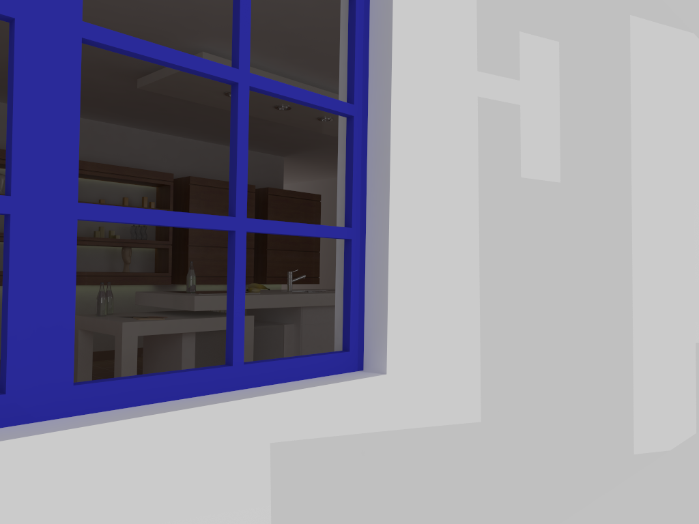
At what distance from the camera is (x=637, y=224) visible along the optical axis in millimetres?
3040

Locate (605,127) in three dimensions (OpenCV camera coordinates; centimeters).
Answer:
(115, -60, 273)

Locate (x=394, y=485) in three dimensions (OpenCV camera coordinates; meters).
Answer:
(0.12, 0.61, 1.65)

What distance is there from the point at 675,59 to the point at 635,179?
1004 mm

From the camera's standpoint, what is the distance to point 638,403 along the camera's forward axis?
10.0 feet

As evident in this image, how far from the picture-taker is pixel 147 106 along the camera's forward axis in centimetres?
570

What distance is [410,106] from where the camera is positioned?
1699 millimetres

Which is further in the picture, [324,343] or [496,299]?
[324,343]

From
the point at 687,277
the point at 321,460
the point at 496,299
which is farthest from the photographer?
the point at 687,277

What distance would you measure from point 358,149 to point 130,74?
3.72 metres

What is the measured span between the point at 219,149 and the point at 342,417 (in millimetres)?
6339

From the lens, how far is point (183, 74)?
14.1 ft

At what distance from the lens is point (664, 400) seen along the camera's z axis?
3.36 meters

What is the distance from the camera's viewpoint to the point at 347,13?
176 centimetres

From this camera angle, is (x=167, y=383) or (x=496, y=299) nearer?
(x=167, y=383)

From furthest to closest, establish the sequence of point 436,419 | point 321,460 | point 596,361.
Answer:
point 596,361
point 436,419
point 321,460

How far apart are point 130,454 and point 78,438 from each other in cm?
10

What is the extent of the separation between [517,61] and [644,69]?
1367mm

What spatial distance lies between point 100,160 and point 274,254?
2.27 meters

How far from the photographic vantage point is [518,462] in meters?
2.15

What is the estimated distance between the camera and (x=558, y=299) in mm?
2386

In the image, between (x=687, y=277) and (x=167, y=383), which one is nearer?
(x=167, y=383)

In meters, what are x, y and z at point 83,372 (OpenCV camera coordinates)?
(-1.83, 0.76, 4.17)
